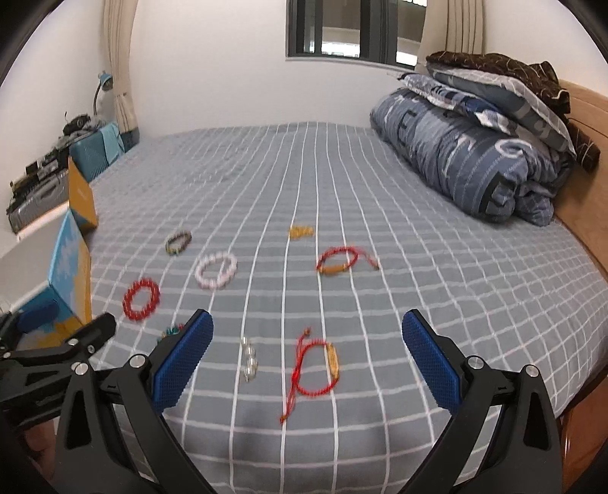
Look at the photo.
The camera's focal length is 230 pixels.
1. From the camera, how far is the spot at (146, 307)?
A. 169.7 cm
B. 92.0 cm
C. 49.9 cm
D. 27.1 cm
D
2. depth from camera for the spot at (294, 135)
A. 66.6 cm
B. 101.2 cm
B
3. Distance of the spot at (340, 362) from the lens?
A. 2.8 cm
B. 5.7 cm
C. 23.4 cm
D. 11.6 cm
C
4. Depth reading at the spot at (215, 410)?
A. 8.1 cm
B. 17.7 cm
B
